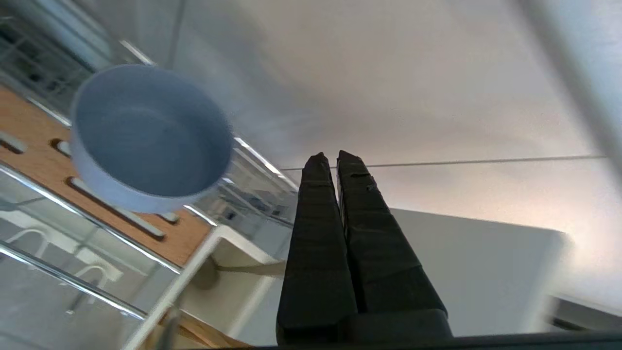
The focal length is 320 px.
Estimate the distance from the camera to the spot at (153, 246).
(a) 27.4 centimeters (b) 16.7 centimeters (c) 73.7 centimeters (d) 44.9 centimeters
a

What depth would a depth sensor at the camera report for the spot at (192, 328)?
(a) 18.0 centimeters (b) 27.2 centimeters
b

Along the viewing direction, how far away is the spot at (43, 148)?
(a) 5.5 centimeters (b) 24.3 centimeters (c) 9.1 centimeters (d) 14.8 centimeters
b

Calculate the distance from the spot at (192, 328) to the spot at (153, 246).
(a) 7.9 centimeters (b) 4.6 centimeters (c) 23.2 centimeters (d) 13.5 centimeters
a

